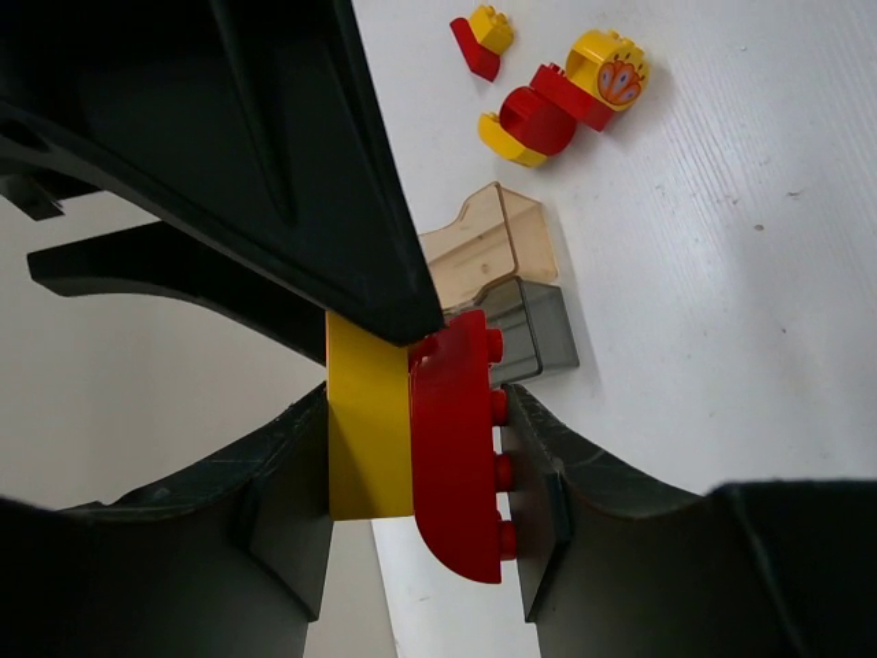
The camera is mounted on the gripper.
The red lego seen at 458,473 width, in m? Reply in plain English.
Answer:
The breadth of the red lego seen at 458,473 is about 0.018 metres.
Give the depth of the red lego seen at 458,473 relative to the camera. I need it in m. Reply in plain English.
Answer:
The estimated depth of the red lego seen at 458,473 from the camera is 0.121 metres.
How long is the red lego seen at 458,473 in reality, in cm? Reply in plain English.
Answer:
From one end to the other, the red lego seen at 458,473 is roughly 5.8 centimetres.
